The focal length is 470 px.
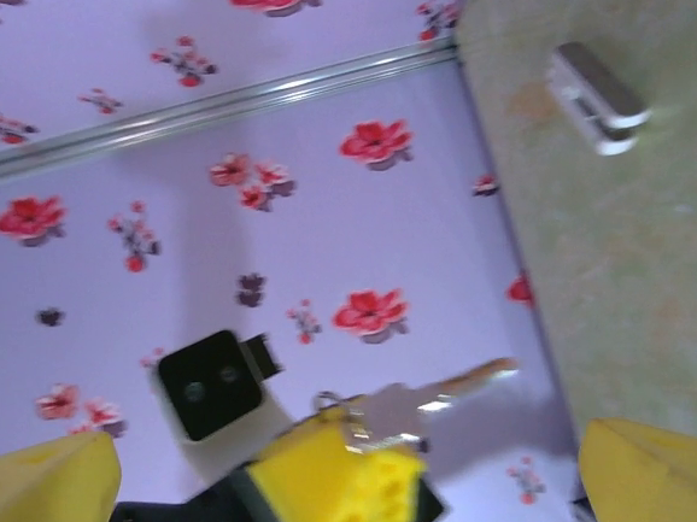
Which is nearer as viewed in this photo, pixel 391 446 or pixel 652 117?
pixel 391 446

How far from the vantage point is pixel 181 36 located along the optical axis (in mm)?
596

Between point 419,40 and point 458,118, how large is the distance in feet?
0.455

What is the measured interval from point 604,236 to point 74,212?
76.4 cm

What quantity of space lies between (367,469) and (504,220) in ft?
2.221

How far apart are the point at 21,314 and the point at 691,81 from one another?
0.895 metres

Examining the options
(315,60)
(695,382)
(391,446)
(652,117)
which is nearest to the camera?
(391,446)

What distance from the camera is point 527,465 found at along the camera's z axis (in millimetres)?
709

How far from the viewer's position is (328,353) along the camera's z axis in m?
0.734

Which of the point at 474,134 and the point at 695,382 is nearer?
the point at 695,382

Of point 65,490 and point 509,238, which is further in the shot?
point 509,238

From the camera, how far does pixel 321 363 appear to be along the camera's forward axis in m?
0.733

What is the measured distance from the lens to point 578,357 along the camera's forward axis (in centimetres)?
56.3

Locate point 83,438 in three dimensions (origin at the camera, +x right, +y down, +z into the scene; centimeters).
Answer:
(-4.9, 3.3, 8.5)

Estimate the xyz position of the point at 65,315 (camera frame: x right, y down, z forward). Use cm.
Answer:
(-45.7, 8.8, 74.4)

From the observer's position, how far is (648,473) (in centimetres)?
7.5

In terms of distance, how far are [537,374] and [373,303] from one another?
0.274 meters

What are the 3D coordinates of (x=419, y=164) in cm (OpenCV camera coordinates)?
(11.4, -15.6, 76.6)

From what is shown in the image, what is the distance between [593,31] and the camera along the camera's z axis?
386mm

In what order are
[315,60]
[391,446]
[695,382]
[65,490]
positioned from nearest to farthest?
1. [65,490]
2. [391,446]
3. [695,382]
4. [315,60]

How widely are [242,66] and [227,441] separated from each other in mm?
619

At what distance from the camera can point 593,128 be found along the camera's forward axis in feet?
1.213

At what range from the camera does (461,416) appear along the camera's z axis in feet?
2.359
